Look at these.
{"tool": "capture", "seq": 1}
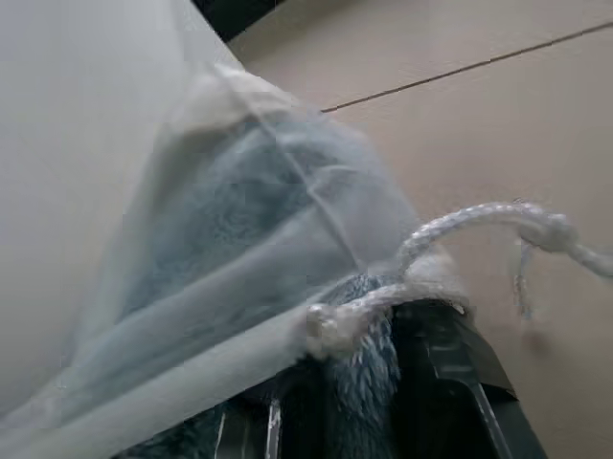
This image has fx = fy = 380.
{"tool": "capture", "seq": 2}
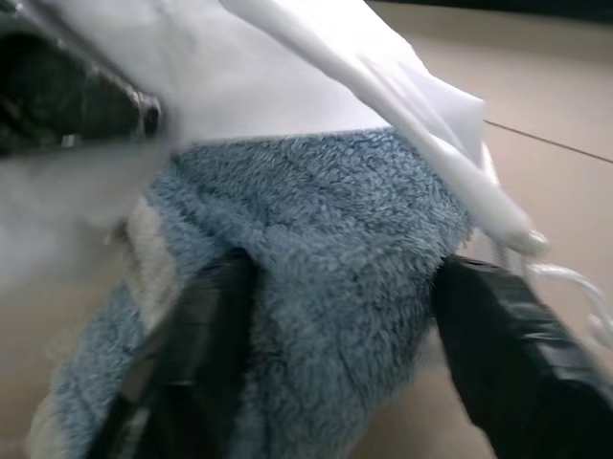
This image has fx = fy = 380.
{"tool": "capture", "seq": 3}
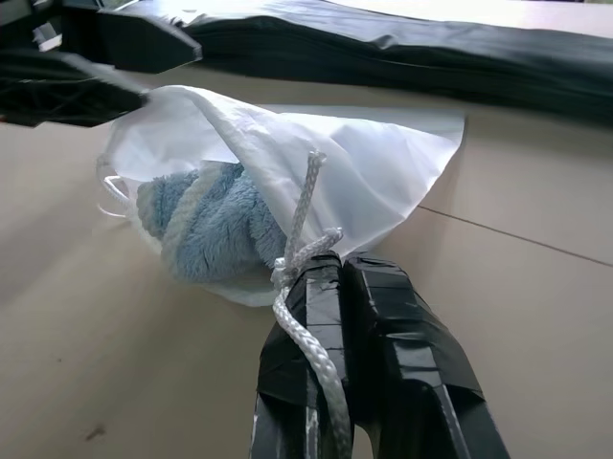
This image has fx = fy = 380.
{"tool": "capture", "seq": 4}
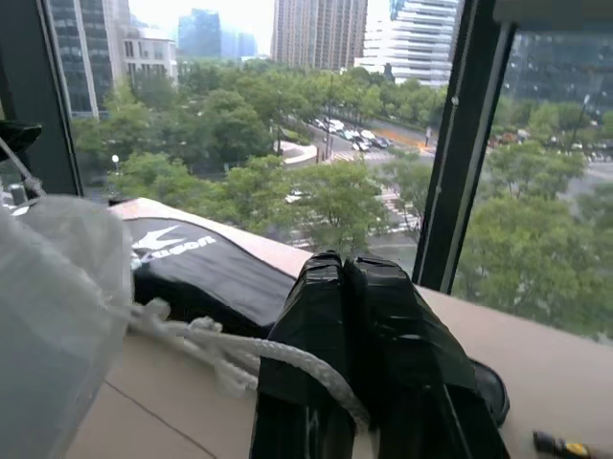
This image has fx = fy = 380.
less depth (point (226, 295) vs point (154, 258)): point (226, 295)
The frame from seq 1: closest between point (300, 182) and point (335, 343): point (335, 343)
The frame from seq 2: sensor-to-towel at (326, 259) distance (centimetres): 8.4
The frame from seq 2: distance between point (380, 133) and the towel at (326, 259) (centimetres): 3.6
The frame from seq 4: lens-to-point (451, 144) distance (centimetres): 70.2
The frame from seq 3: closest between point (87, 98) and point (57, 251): point (87, 98)
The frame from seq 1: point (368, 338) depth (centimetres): 6.4
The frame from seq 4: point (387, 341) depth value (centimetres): 6.1
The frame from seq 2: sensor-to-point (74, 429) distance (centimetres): 9.0
